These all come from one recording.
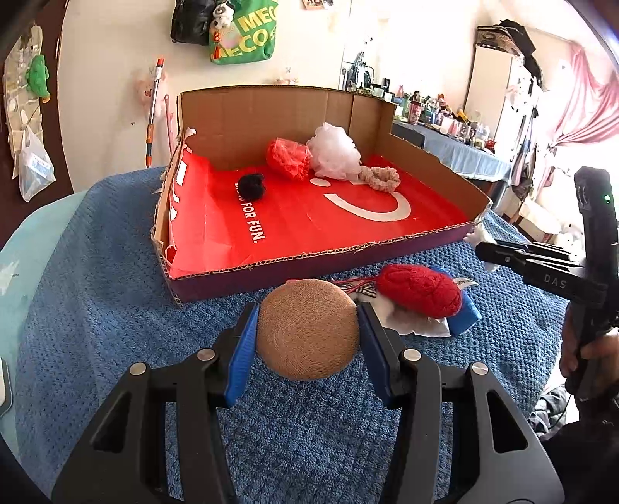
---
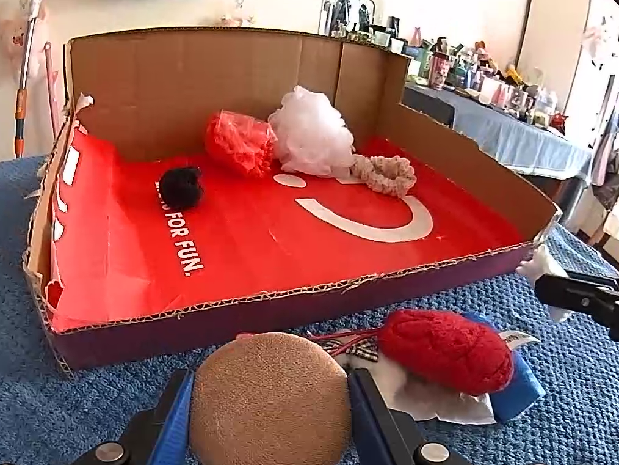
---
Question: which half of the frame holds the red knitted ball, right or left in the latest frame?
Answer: right

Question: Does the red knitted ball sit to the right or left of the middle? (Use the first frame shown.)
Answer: right

